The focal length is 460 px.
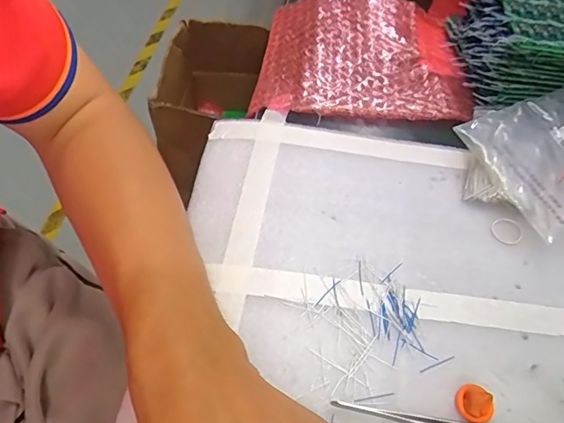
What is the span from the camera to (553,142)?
347 millimetres

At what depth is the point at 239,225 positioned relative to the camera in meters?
0.313

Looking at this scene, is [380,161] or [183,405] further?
[380,161]

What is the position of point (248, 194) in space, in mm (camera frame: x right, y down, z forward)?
(-24, -12, 331)

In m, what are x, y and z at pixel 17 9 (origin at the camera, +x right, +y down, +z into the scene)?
(-0.141, -0.108, 0.256)

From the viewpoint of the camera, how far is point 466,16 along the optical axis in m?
0.458

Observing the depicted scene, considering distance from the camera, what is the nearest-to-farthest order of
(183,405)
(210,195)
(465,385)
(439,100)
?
(183,405) < (465,385) < (210,195) < (439,100)

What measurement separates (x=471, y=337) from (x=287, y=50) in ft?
1.016

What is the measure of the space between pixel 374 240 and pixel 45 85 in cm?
22.7

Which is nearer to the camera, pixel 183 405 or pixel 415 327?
pixel 183 405

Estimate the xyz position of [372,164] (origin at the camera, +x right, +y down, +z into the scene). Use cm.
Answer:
(7.1, -3.7, 35.7)

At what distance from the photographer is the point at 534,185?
321mm

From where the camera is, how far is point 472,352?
265 mm

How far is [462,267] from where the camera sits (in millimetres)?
302

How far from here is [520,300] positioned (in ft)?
0.950

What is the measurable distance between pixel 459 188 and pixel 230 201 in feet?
0.569

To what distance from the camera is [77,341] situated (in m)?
0.358

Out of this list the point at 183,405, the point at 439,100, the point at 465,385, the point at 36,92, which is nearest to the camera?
the point at 183,405

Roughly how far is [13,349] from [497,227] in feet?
1.246

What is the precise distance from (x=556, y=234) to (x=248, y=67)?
2.729 feet

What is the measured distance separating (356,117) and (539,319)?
21.7 cm

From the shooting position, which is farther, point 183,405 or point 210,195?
point 210,195

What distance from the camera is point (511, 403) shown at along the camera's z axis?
0.249 m
